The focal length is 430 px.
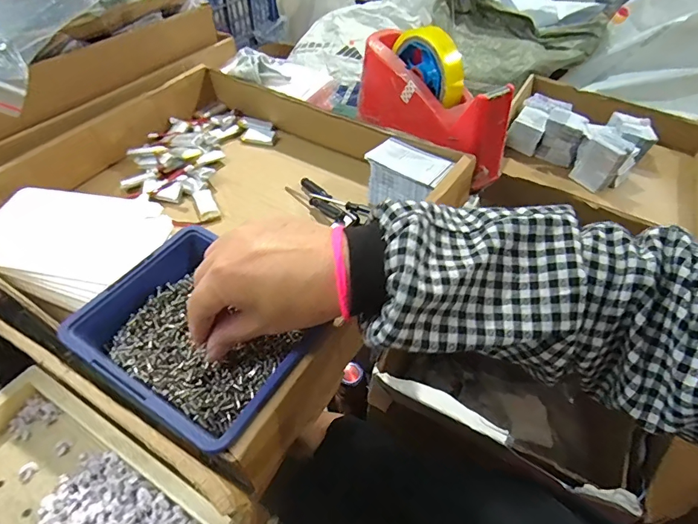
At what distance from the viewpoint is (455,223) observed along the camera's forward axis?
0.258 m

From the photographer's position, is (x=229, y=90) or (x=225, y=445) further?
(x=229, y=90)

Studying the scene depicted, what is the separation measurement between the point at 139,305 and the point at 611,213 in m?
0.590

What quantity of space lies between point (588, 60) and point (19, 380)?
1.408 metres

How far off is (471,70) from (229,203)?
1032mm

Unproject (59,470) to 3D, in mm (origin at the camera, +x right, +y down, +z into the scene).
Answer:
(-181, 131, 271)

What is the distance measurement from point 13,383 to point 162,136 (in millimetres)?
317

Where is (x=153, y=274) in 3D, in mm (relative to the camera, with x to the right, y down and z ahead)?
(-144, 10, 319)

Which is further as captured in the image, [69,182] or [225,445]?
[69,182]

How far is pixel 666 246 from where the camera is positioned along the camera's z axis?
0.825ft

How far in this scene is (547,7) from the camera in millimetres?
1278

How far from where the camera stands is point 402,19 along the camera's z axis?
1208 millimetres

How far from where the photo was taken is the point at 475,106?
1.325 ft

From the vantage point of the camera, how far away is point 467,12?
1.215 meters

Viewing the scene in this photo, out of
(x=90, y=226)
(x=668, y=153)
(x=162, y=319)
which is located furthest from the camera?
(x=668, y=153)

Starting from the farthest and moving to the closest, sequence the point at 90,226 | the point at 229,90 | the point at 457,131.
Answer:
the point at 229,90 → the point at 457,131 → the point at 90,226

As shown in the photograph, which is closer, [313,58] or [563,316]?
[563,316]

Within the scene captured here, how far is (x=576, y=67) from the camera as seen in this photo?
1.240 metres

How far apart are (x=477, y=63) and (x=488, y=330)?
1.179 m

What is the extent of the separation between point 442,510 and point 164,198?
439 mm

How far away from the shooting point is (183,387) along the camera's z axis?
0.905ft

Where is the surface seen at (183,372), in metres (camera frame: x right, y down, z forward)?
(-0.109, 0.073, 0.286)

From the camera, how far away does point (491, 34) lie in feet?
3.994
